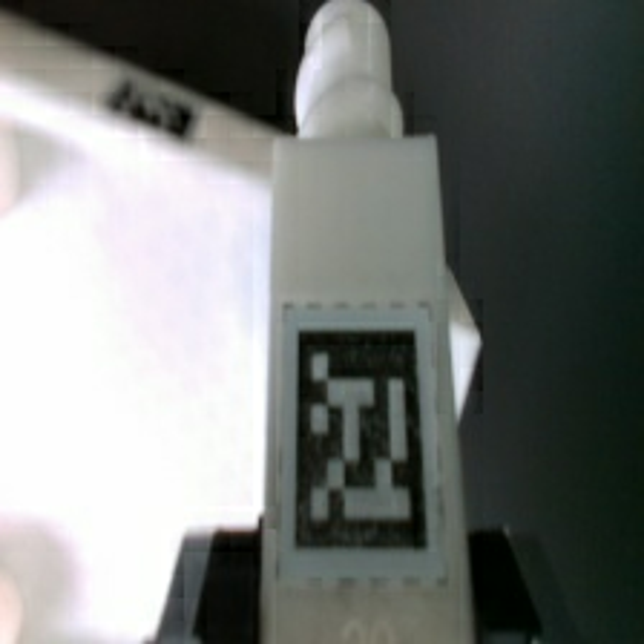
Input: What's the camera's distance to the surface at 493,73? Answer in a sentence.
Output: The surface at 493,73 lies at roughly 5.9 inches from the camera.
Input: Tell me the distance between the camera and the surface at 533,35. Answer in a sentence.
Output: As far as I can tell, the surface at 533,35 is 5.8 inches from the camera.
Input: The surface at 139,237 vs the surface at 139,139: how much deeper into the scene is the first? Answer in a sentence.
Output: The distance from the camera to the surface at 139,237 exceeds that to the surface at 139,139 by 1.5 inches.
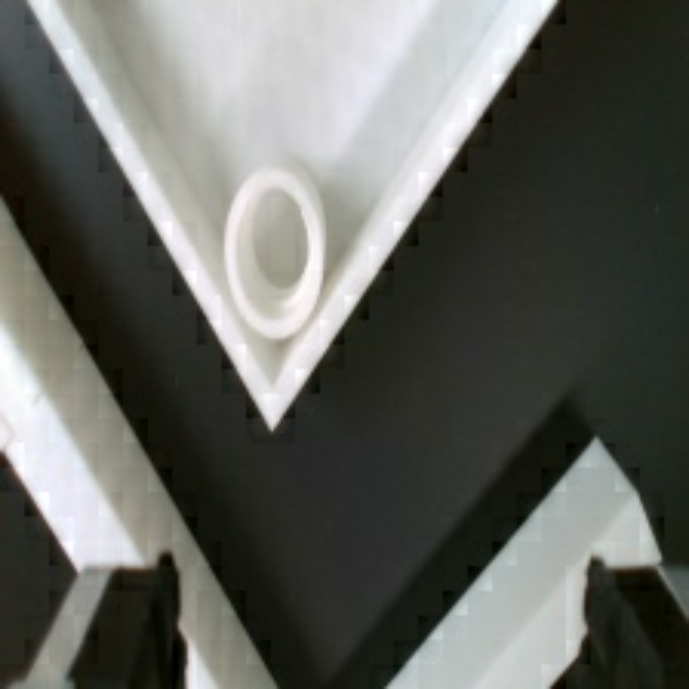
Input: What's the camera's distance to the surface at 296,164? Answer in a sentence.
Output: The surface at 296,164 lies at roughly 6.9 inches from the camera.
Input: Tell me the distance between the camera and the surface at 10,382. Answer in a sentence.
Output: As far as I can tell, the surface at 10,382 is 6.6 inches from the camera.
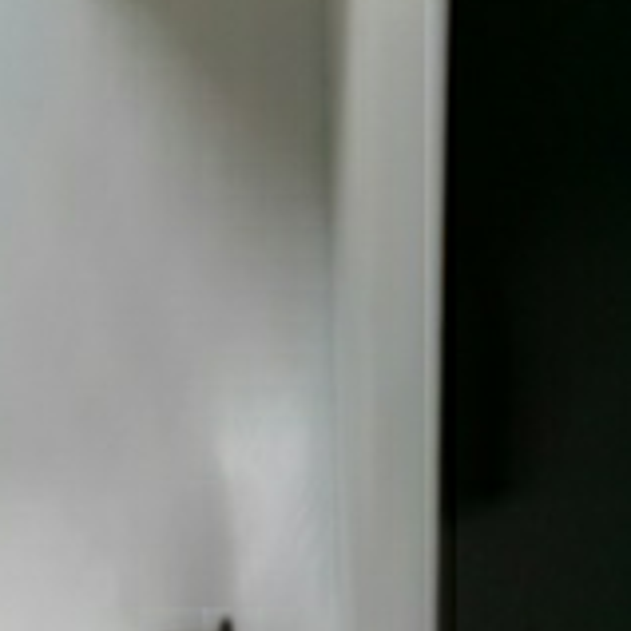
Input: What's the camera's distance to the surface at 490,65? Answer in a sentence.
Output: The surface at 490,65 lies at roughly 3.3 inches from the camera.
Input: Tell me the distance between the camera and the surface at 502,263. Answer in a sentence.
Output: As far as I can tell, the surface at 502,263 is 3.5 inches from the camera.
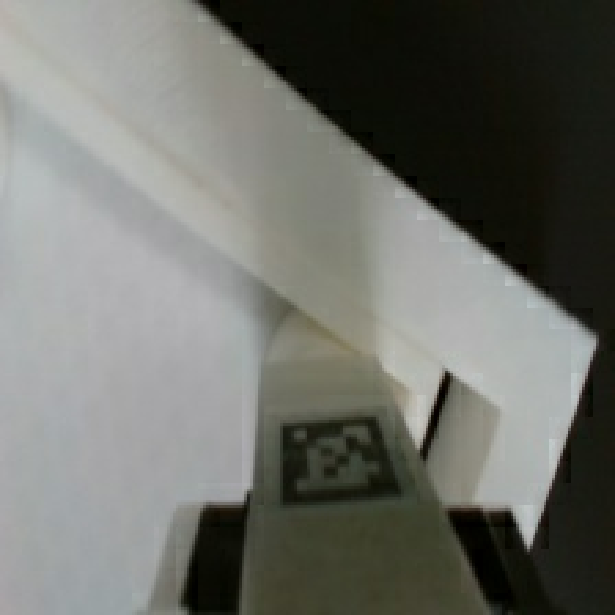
Input: What's the camera's distance to the surface at 358,212? Answer in a sentence.
Output: The surface at 358,212 lies at roughly 4.2 inches from the camera.
Input: Tell me the distance between the camera and the surface at 544,341. Answer in a sentence.
Output: As far as I can tell, the surface at 544,341 is 4.5 inches from the camera.
